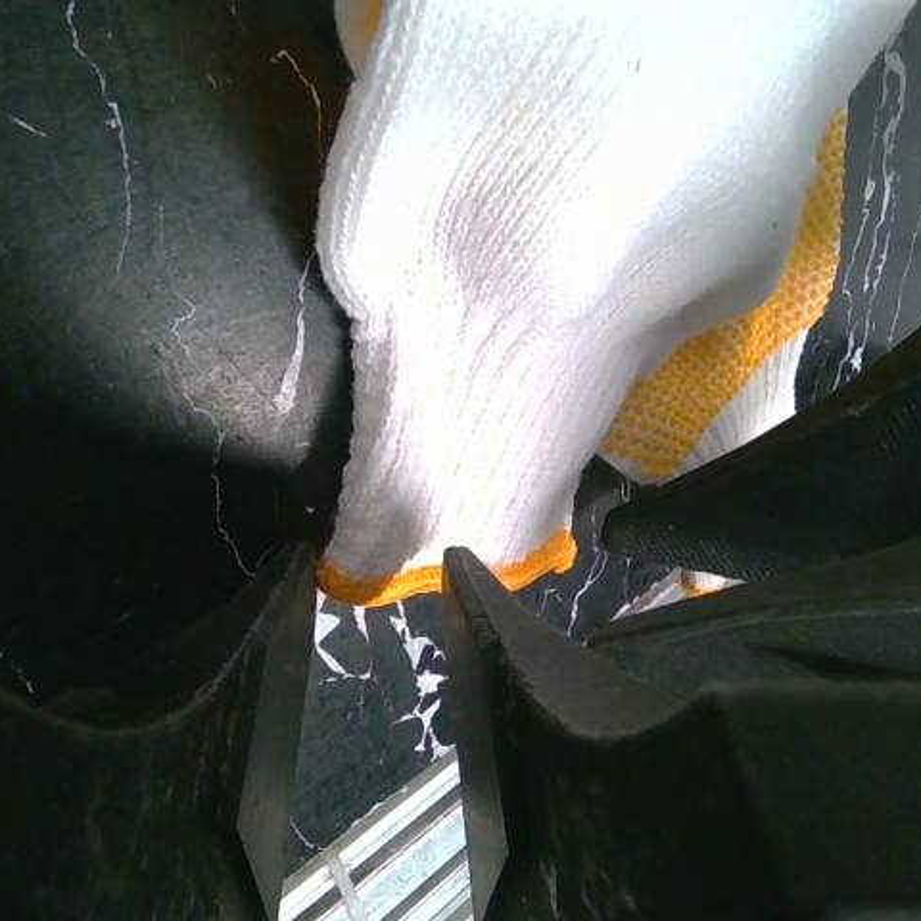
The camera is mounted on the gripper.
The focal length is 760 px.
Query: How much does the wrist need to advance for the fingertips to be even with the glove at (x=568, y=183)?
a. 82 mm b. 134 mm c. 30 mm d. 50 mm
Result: c.
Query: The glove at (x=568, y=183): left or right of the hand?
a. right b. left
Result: a.
